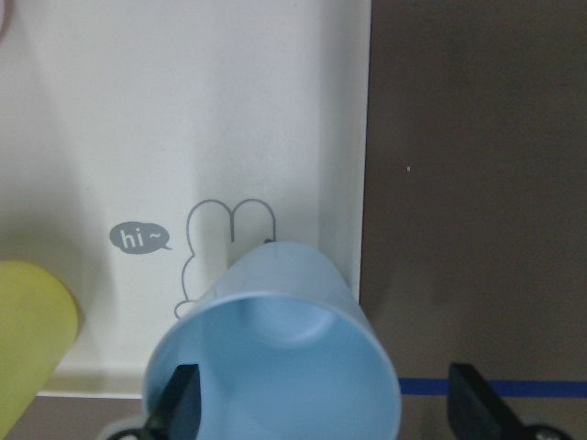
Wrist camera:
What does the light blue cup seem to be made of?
Smooth plastic
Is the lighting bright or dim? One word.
Dim
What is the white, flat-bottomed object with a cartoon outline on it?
It is a white tray with a simple cartoon drawing and a speech bubble.
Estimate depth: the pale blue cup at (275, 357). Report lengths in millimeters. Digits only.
197
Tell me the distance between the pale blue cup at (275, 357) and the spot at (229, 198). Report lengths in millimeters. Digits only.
77
